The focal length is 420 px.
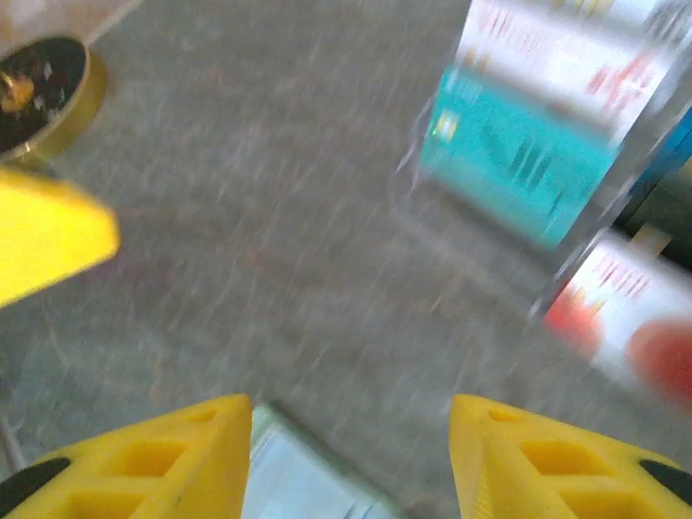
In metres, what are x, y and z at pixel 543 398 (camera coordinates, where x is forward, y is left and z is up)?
(0.199, -0.091, -0.067)

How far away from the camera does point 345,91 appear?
1.011 ft

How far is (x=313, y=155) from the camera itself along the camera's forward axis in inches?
11.52

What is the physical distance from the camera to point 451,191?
250 mm

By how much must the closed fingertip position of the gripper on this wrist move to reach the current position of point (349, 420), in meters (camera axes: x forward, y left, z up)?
(0.125, 0.001, -0.050)

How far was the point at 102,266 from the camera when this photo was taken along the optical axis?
304mm

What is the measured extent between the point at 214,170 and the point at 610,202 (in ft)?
0.830

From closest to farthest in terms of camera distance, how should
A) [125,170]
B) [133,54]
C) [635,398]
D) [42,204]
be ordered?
1. [42,204]
2. [635,398]
3. [125,170]
4. [133,54]

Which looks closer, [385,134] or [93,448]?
[93,448]

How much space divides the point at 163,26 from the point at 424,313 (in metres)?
0.378

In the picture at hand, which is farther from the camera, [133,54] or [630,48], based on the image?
[133,54]

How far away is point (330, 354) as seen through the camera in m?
0.234

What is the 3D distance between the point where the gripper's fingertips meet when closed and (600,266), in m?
0.133

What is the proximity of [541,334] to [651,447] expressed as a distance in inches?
2.47

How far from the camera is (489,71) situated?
0.642ft

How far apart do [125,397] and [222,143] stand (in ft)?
0.617

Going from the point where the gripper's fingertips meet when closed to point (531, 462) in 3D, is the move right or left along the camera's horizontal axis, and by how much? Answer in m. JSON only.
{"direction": "right", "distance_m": 0.029}

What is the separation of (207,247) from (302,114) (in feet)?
0.390

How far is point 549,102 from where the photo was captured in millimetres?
182

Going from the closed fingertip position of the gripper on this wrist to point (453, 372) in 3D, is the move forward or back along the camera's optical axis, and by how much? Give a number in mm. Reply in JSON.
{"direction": "forward", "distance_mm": 121}

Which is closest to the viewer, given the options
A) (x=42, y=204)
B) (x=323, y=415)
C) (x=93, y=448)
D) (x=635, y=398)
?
(x=93, y=448)

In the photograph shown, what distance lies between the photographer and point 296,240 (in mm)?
269

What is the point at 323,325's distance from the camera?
0.242 meters

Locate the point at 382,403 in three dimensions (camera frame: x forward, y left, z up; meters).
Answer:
(0.217, -0.016, -0.076)

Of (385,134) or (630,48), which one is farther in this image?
(385,134)

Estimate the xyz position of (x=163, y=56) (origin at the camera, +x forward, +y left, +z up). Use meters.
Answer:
(0.385, 0.172, 0.183)

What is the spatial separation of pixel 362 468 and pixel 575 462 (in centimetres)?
15.8
